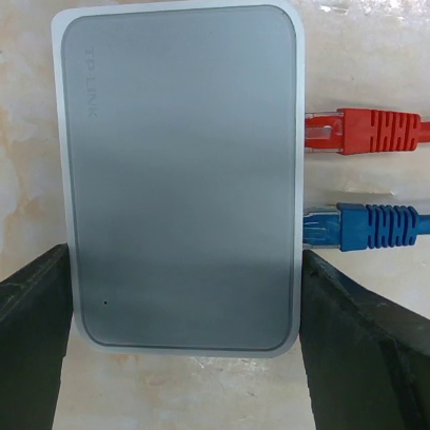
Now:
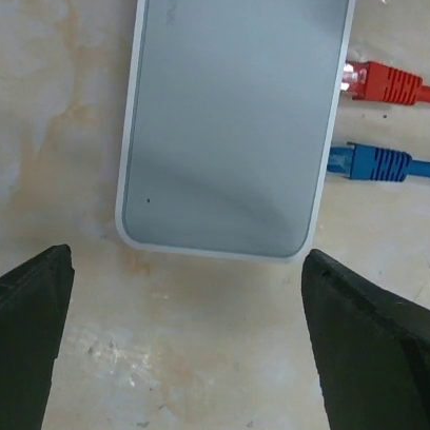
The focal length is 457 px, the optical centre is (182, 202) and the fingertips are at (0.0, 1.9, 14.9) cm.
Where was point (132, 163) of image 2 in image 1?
[81, 266]
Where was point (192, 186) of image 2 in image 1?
[148, 281]
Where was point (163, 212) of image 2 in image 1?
[126, 313]
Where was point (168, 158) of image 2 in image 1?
[116, 255]
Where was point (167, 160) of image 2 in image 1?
[116, 257]
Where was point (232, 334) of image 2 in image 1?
[244, 414]
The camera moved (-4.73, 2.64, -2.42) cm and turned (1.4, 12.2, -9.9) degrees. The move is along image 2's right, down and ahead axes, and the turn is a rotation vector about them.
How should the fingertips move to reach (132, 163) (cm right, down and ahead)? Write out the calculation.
Match in image 1: (81, 266)
Lens distortion: small
With the camera's turn undone = (81, 266) rotated by (-1.4, -12.2, 9.9) degrees = (-40, 254)
Disparity in x = -40 - 132 = -172 px
Pixels from centre = -40 - 182 = -222 px
Depth = (focal length * move right - pixels from centre * move ahead) / disparity = (457 * (-4.73) - (-222) * (-2.42)) / (-172) = (-2161.61 - 537.24) / (-172) = -2698.85 / (-172) = 15.7 cm
Right of the camera = (x - centre x) * depth / focal length = (132 - 182) * 15.7 / 457 = -1.7 cm
Down from the camera = (y - centre y) * depth / focal length = (163 - 202) * 15.7 / 457 = -1.3 cm
From the fingertips = (right, down, depth) - fingertips = (-1.7, -1.3, 15.7) - (0.0, 1.9, 14.9) = (-1.7, -3.2, 0.8) cm
If I closed now, would that point be between the fingertips? no
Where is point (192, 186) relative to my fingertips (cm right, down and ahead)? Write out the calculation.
Match in image 1: (148, 281)
Lens distortion: small
With the camera's turn undone = (148, 281) rotated by (-1.4, -12.2, 9.9) degrees = (32, 280)
Disparity in x = 32 - 192 = -160 px
Pixels from centre = 32 - 182 = -150 px
Depth = (focal length * move right - pixels from centre * move ahead) / disparity = (457 * (-4.73) - (-150) * (-2.42)) / (-160) = (-2161.61 - 363) / (-160) = -2524.61 / (-160) = 15.8 cm
Right of the camera = (x - centre x) * depth / focal length = (192 - 182) * 15.8 / 457 = 0.3 cm
Down from the camera = (y - centre y) * depth / focal length = (186 - 202) * 15.8 / 457 = -0.6 cm
From the fingertips = (right, down, depth) - fingertips = (0.3, -0.6, 15.8) - (0.0, 1.9, 14.9) = (0.3, -2.5, 0.9) cm
If I closed now, would that point be between the fingertips? no
